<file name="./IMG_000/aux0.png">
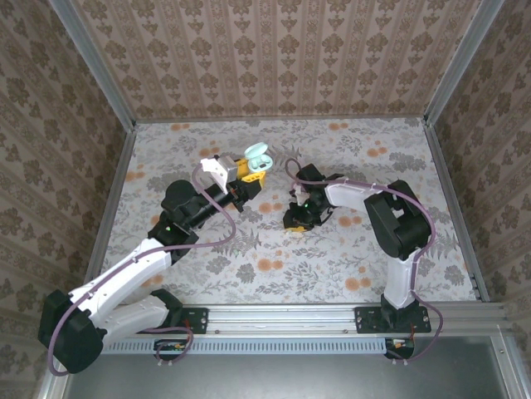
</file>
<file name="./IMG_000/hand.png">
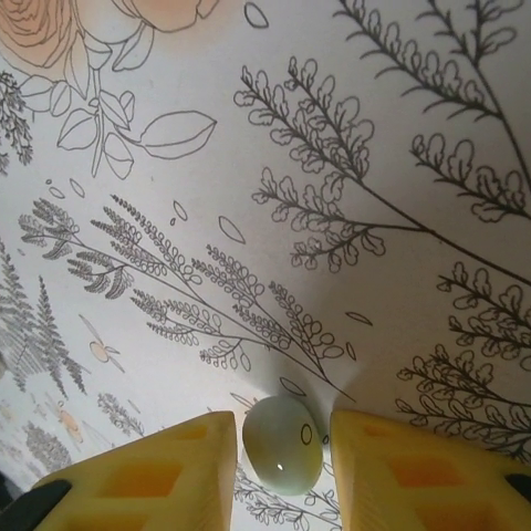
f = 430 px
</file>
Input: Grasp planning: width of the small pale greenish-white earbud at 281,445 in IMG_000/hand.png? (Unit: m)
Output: 0.017
